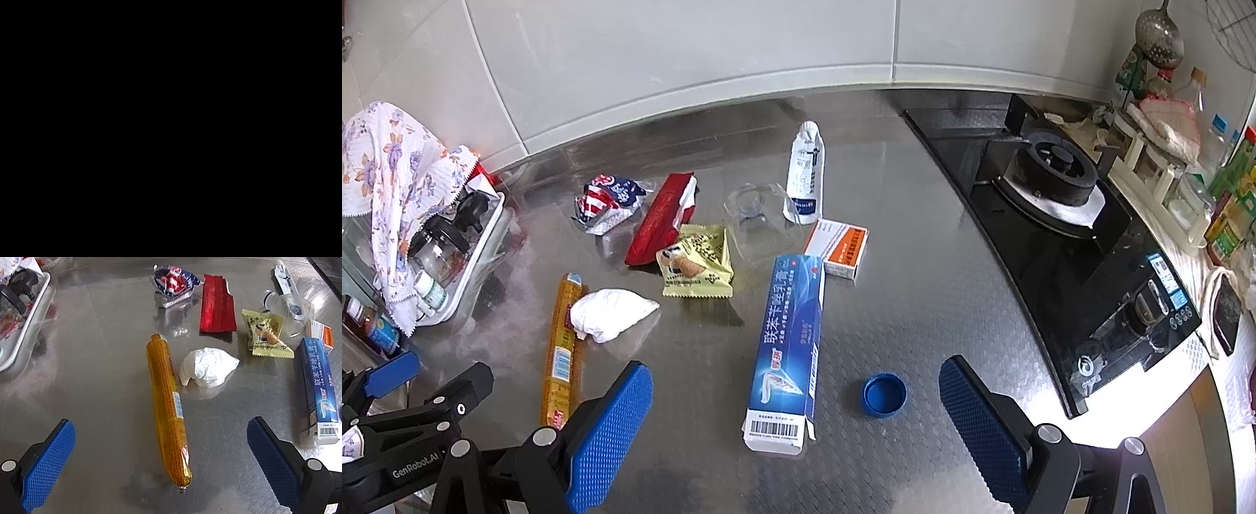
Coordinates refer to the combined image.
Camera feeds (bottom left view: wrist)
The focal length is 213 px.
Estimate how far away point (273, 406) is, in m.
0.240
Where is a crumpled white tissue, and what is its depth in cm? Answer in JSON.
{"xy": [207, 368], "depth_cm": 23.2}
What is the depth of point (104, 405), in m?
0.253
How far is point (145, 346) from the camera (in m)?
0.301
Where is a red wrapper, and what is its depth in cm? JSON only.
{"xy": [216, 308], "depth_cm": 32.1}
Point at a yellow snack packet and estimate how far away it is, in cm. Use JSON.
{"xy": [266, 335], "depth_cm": 24.8}
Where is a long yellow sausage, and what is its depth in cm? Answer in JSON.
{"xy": [168, 405], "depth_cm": 22.4}
